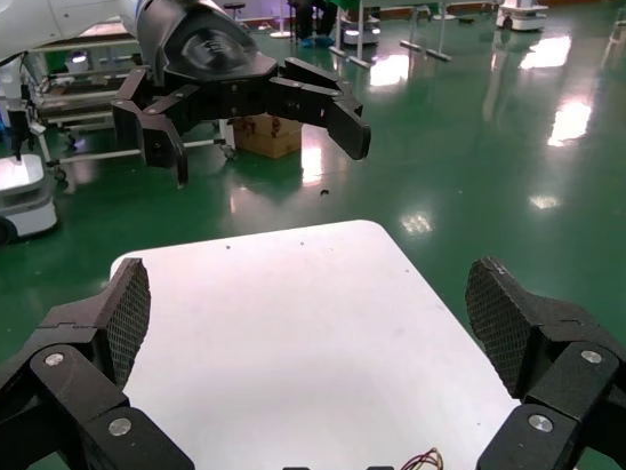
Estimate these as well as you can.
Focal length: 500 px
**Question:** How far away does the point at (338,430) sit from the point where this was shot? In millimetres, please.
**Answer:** 608 mm

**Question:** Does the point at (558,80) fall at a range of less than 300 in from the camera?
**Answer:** yes

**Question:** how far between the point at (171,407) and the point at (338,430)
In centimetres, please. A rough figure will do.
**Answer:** 21 cm

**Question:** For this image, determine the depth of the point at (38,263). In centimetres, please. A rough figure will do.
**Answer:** 187 cm

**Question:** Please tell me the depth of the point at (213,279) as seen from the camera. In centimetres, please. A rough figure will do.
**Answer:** 85 cm

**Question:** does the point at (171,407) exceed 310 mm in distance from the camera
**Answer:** yes

